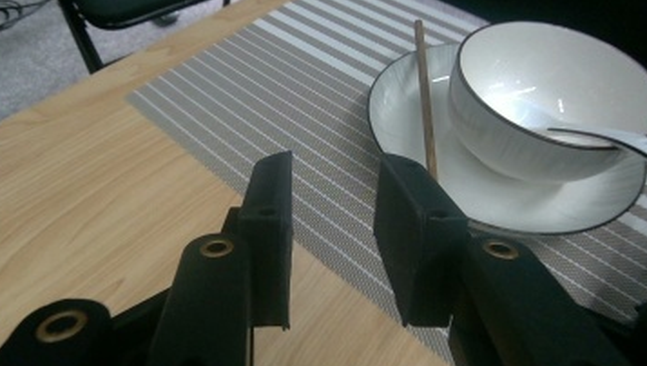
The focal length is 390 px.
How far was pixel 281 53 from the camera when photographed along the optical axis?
36.1cm

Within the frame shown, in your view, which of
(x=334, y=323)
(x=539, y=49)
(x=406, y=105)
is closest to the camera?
(x=334, y=323)

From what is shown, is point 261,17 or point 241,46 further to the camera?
point 261,17

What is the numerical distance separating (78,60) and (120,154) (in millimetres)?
1259

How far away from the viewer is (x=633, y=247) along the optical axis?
25.4 cm

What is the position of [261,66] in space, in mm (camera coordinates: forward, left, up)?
(349, 56, 105)

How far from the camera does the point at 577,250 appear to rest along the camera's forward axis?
0.823ft

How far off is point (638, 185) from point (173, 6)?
2.702ft

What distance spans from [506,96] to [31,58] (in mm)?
1538

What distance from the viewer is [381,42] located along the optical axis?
1.237 feet

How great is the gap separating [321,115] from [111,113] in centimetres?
17.1

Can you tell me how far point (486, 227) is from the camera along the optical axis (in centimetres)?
22.5

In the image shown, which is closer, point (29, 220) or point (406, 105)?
point (29, 220)

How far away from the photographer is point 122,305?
0.216m

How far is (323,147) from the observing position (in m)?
0.293

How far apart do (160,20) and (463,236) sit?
157.4 cm

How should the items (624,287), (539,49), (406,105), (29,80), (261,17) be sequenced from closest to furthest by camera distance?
1. (624,287)
2. (539,49)
3. (406,105)
4. (261,17)
5. (29,80)

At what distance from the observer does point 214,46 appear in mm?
366

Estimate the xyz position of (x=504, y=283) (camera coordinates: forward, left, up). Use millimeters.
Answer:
(63, -28, -16)

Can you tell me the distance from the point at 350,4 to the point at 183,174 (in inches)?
10.55

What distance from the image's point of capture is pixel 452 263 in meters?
0.076

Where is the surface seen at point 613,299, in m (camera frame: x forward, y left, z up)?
(0.233, -0.164, -0.066)
